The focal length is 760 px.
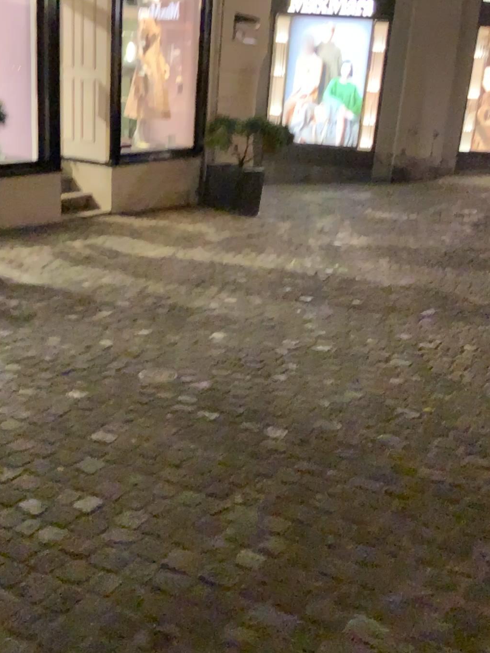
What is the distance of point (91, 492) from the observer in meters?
2.53

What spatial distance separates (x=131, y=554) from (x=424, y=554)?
2.81ft

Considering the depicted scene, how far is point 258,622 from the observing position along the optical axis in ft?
6.26

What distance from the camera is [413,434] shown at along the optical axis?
3.11 metres

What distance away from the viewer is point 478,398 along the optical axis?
139 inches

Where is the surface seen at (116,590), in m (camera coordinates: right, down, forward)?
(-0.34, 0.70, 2.01)

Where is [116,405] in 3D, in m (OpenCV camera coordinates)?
(-0.55, 0.34, 3.27)

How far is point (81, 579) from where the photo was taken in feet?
6.73

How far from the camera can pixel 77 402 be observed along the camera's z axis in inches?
130

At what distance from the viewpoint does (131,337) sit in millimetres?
4313

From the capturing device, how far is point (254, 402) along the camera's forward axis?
3.40 metres

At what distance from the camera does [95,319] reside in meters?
4.65

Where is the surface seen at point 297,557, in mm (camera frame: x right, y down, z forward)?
(152, 669, 2216)
